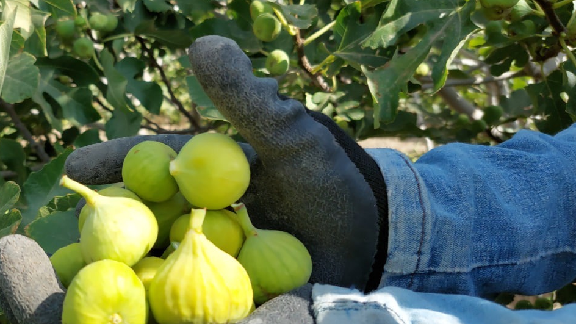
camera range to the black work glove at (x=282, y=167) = 47.6 centimetres
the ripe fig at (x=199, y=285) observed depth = 38.1 centimetres
